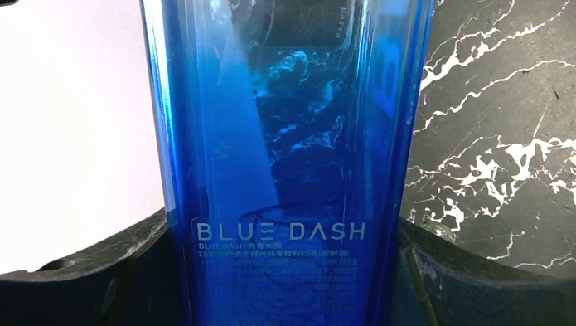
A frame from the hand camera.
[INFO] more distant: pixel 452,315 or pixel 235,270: pixel 235,270
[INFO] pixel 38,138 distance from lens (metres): 0.60
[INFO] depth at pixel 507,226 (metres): 0.29
